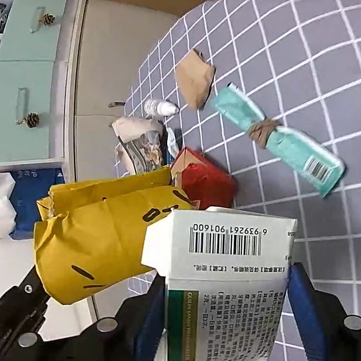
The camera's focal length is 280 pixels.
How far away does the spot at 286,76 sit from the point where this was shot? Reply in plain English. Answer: In camera coordinates, the spot at 286,76 has a depth of 7.9 inches.
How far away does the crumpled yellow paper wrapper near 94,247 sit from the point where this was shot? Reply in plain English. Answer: In camera coordinates, the crumpled yellow paper wrapper near 94,247 has a depth of 5.5 inches.
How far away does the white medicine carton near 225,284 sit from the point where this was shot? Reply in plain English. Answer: In camera coordinates, the white medicine carton near 225,284 has a depth of 4.0 inches.
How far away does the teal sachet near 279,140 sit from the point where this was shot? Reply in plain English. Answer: In camera coordinates, the teal sachet near 279,140 has a depth of 7.8 inches.
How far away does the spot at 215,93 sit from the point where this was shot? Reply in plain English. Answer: In camera coordinates, the spot at 215,93 has a depth of 11.2 inches.
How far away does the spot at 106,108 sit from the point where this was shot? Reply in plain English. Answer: In camera coordinates, the spot at 106,108 has a depth of 34.6 inches.
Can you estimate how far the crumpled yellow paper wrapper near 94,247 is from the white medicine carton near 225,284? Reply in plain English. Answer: As the crow flies, the white medicine carton near 225,284 to the crumpled yellow paper wrapper near 94,247 is 2.9 inches.
